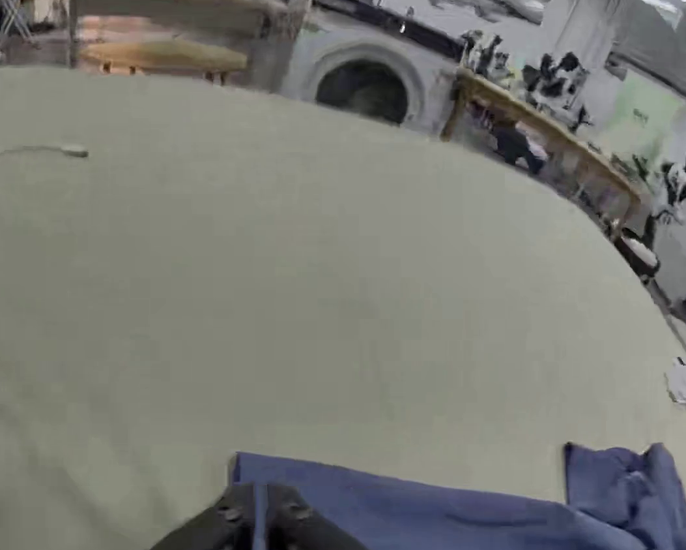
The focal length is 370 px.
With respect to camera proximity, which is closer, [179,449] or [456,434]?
[179,449]

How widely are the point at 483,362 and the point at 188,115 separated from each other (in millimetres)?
503

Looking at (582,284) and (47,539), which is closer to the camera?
(47,539)

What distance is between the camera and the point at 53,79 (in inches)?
19.01

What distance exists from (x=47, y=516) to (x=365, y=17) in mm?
1388

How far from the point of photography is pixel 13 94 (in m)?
0.392

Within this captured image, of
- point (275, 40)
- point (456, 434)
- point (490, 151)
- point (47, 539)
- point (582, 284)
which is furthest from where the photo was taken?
point (490, 151)

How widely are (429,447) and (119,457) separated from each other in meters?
0.201

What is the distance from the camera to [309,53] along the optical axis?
1130 mm

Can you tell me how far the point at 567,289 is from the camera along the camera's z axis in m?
0.554

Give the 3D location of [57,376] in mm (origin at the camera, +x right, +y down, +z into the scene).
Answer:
(-162, 56, 163)

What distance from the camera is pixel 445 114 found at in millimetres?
1437

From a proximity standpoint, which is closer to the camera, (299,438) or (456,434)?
(299,438)

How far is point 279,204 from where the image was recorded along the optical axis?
384 mm

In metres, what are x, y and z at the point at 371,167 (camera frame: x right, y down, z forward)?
(0.047, -0.166, 0.567)

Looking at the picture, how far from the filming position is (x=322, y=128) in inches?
24.96

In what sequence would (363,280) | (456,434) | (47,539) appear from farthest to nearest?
(363,280) → (456,434) → (47,539)

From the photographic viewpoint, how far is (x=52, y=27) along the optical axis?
317.9cm

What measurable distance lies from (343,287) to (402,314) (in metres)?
0.058

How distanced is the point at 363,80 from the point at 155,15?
77.4cm

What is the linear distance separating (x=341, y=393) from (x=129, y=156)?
336 millimetres

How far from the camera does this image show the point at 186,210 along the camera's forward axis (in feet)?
1.044

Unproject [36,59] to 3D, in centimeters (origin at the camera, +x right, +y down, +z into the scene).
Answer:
(-267.1, -220.5, 229.4)
